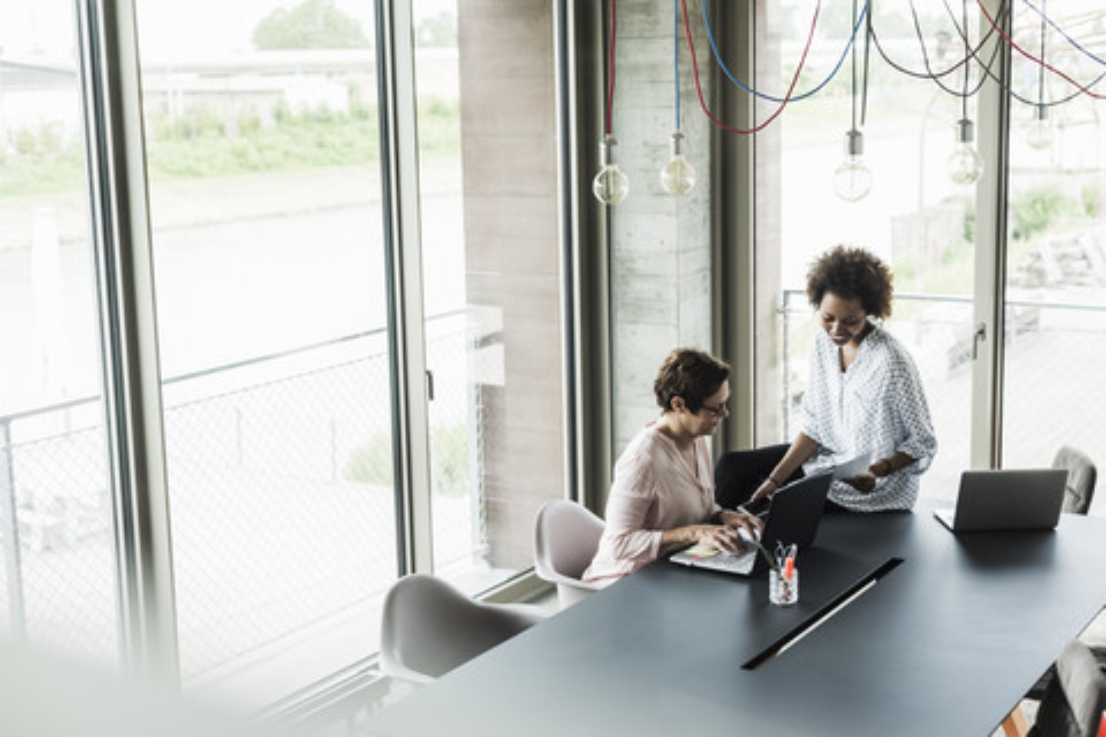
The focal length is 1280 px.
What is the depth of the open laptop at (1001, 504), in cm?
350.2
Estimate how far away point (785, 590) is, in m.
3.07
